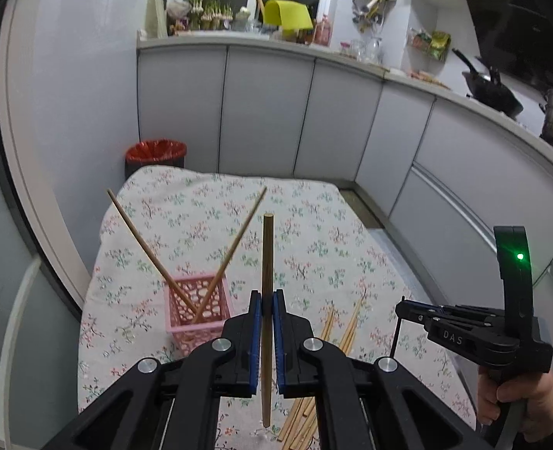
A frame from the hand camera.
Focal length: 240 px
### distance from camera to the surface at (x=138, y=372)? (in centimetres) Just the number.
5.6

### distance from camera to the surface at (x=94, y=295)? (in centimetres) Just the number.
29.4

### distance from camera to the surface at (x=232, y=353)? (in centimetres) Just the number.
7.3

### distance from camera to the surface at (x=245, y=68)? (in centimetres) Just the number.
87.8

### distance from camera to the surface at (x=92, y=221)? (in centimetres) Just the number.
55.4

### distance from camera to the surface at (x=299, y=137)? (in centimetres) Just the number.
115.2

